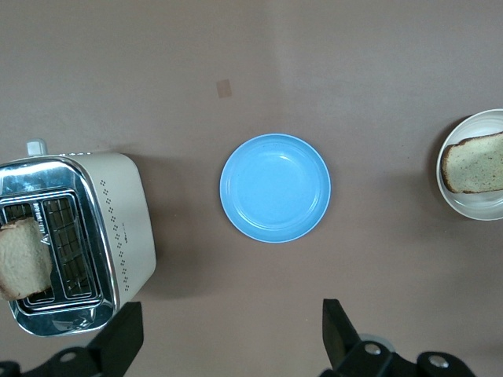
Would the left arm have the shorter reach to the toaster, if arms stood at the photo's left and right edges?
yes
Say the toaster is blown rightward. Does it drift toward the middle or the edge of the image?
the middle
